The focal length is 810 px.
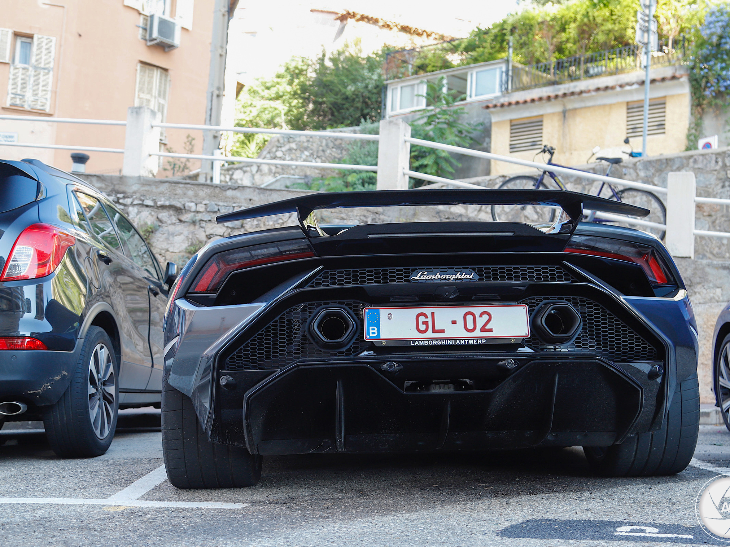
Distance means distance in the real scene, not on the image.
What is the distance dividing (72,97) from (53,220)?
20.2 m

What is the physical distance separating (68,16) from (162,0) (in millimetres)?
3804

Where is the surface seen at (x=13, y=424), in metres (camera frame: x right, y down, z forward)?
(-2.75, 1.18, 6.48)

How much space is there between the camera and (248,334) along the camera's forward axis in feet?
8.79

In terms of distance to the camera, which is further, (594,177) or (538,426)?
(594,177)

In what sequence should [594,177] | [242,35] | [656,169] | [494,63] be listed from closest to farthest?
1. [594,177]
2. [656,169]
3. [494,63]
4. [242,35]

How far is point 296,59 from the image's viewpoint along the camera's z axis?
113ft

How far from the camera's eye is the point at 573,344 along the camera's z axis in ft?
8.82

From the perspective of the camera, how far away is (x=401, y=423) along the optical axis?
108 inches

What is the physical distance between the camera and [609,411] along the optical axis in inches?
108

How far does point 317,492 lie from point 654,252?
1510 mm

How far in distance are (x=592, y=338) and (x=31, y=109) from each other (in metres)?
22.4

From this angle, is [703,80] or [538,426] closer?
[538,426]

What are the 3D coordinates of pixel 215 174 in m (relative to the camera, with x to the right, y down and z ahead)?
(-2.28, -1.52, 12.50)

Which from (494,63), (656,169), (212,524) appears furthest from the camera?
(494,63)

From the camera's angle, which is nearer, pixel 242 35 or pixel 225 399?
pixel 225 399

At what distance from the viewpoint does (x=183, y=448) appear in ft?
9.93

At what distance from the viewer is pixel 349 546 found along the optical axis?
2.19 metres

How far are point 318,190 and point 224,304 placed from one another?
440 inches

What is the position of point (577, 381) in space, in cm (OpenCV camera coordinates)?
(71, 36, 267)

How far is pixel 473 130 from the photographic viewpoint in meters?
22.3

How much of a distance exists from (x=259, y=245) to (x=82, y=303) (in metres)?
1.77

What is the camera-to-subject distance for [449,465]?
12.0 ft
